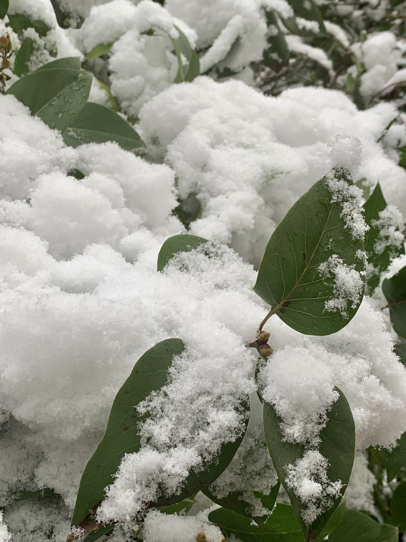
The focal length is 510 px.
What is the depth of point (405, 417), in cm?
21.6
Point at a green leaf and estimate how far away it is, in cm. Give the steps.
Pixel: (124, 425)
Edge pixels: (73, 524), (168, 339)
Size in pixels = √((168 − 73)² + (524 − 339)²) = 208 px
Actual size ≈ 7.5 cm
Depth = focal length × actual size / size in pixels = 510 × 7.5 / 208 = 18.4 cm
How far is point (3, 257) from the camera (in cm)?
22.1
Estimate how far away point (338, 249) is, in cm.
20.5
